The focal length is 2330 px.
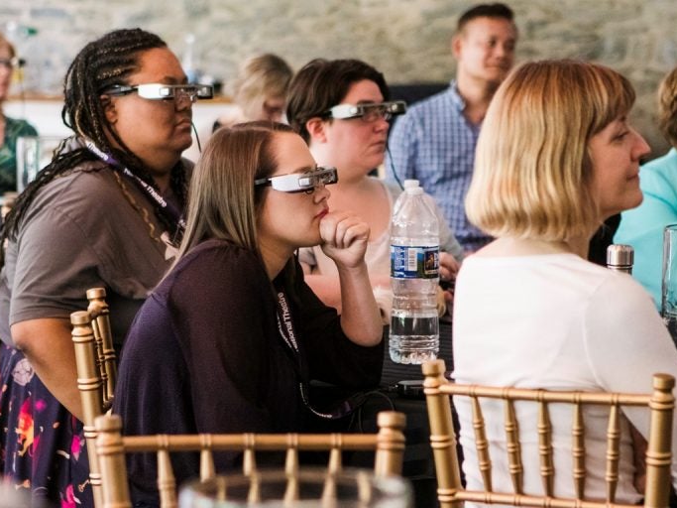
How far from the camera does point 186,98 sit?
542cm

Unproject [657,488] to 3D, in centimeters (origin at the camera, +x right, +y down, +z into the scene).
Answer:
(40, 30, 295)

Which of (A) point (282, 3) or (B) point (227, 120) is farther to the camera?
(A) point (282, 3)

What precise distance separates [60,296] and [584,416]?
1837 millimetres

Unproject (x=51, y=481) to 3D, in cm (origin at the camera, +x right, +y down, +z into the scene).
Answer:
(-59, 46, 476)

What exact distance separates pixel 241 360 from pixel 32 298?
111 cm

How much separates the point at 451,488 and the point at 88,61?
2.44 m

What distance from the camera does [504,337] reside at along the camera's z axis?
3.31 meters

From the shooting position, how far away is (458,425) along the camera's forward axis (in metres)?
4.11

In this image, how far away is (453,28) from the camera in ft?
48.5

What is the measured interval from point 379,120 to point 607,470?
11.7 ft

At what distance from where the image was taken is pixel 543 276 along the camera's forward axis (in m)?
3.28

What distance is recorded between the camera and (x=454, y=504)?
3.20 meters

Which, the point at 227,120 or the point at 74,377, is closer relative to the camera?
the point at 74,377

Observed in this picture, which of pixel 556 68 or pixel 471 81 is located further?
pixel 471 81

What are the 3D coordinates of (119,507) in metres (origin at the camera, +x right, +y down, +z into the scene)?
(-0.26, 0.30, 2.76)

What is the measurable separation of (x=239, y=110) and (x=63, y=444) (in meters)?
6.09

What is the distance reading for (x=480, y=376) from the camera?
11.1 feet

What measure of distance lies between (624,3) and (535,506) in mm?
11200

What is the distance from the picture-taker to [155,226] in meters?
5.08

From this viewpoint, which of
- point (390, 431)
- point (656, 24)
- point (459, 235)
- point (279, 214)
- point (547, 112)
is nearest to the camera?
point (390, 431)

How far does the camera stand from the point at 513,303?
329 centimetres

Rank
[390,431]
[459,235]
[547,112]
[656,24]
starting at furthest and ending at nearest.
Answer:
[656,24], [459,235], [547,112], [390,431]
